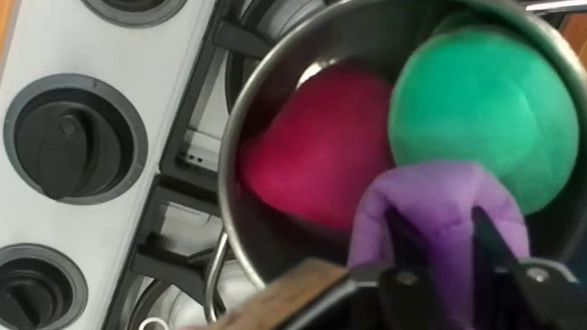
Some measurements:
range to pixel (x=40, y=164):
25.9 cm
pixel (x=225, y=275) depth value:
27.3 cm
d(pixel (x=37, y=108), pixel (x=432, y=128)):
16.1 cm
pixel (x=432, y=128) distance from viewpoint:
17.6 cm
